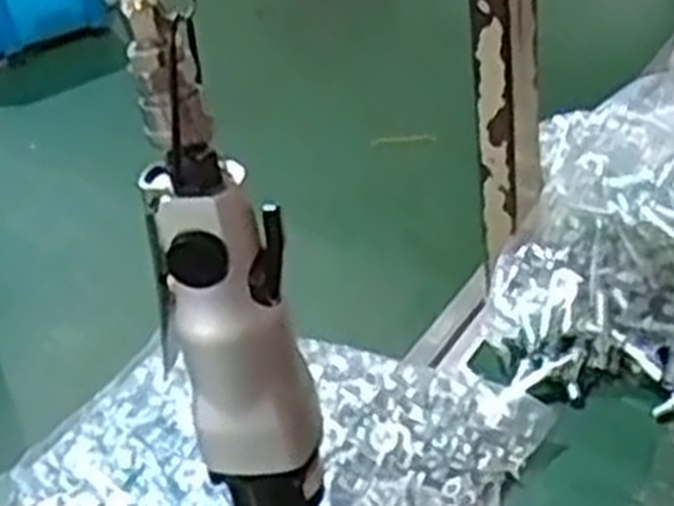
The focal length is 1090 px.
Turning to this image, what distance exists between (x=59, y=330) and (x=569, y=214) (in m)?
0.369

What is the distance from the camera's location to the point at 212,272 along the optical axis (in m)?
0.413

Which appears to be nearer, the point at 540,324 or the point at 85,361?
the point at 540,324

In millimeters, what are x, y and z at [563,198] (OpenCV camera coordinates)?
(154, -37, 729)

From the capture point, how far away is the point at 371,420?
0.618 m

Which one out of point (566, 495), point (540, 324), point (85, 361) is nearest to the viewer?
point (566, 495)

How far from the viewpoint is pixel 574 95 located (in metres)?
1.443

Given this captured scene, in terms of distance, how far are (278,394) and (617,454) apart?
0.272m

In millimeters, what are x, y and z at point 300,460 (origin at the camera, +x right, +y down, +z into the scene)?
(-15, 87, 458)

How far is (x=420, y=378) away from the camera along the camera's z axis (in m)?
0.645

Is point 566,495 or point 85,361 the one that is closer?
point 566,495

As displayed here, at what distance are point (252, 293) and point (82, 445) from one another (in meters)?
0.278

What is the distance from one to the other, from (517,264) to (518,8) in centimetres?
16.4

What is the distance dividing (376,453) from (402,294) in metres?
0.237

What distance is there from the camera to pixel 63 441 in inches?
26.52

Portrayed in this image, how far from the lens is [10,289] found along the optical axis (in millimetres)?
859

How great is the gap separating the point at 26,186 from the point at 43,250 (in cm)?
10.9

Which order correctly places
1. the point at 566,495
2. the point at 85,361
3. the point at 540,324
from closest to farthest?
1. the point at 566,495
2. the point at 540,324
3. the point at 85,361

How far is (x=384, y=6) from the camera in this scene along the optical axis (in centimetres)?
130.4

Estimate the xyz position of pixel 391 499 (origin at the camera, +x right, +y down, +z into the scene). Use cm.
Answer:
(3.0, 13.4, 58.7)

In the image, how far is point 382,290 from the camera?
2.772ft

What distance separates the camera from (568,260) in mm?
701
